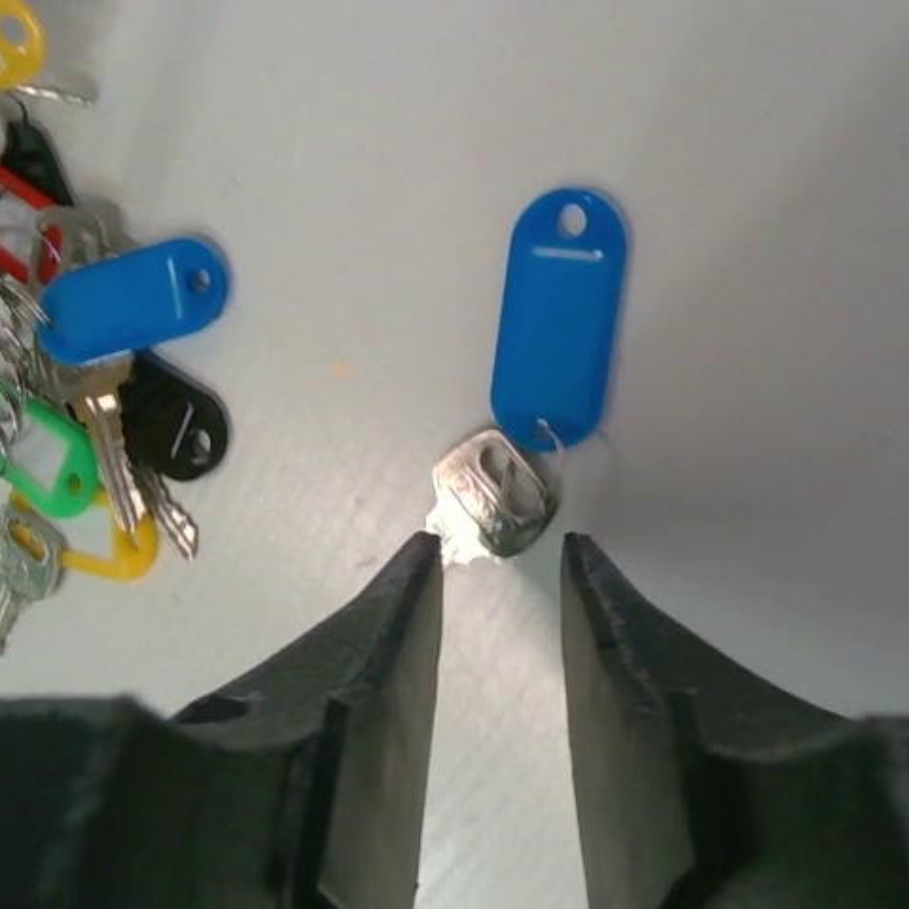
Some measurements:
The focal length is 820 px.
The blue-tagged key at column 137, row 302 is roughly 1 in across.
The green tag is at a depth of 8 in.
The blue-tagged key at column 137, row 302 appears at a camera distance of 7 in.
